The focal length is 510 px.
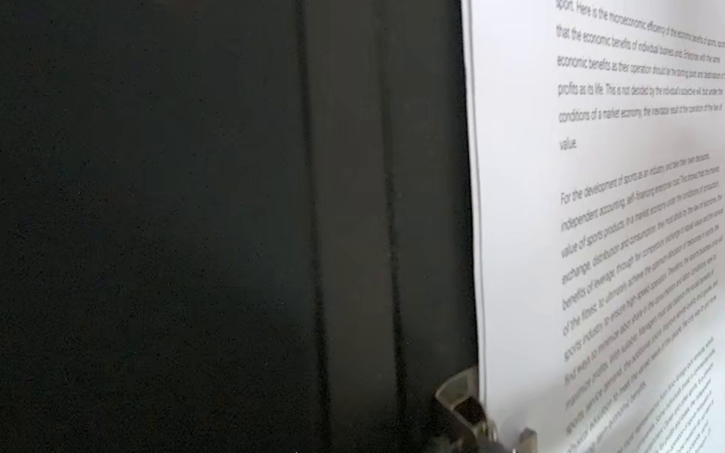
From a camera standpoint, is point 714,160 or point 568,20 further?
point 714,160

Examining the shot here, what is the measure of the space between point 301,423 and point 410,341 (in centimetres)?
2.2

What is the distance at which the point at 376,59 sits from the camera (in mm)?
79

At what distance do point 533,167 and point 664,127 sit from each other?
0.268ft

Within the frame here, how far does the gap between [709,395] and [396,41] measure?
0.233 meters

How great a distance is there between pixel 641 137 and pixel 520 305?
7.4 centimetres

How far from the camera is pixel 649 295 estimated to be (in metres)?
0.156

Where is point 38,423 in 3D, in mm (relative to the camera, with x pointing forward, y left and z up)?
(59, 31, -18)

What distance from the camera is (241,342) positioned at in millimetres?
70

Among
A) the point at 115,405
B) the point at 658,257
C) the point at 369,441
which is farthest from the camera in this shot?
the point at 658,257

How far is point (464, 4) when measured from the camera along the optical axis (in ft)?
0.293

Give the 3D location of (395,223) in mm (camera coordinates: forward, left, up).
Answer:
(85, -6, 0)

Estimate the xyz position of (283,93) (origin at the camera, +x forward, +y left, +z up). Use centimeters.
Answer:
(7.0, 1.0, 1.7)

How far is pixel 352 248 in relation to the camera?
0.262 ft

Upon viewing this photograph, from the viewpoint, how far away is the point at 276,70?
0.228 feet

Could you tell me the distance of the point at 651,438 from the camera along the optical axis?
0.550 ft

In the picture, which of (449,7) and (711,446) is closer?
(449,7)

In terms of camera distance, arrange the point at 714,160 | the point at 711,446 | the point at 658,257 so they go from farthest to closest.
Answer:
1. the point at 711,446
2. the point at 714,160
3. the point at 658,257

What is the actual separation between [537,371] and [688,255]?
0.363ft

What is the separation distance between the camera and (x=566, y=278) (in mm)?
119

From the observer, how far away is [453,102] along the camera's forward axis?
90mm

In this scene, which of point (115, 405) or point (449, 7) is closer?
point (115, 405)
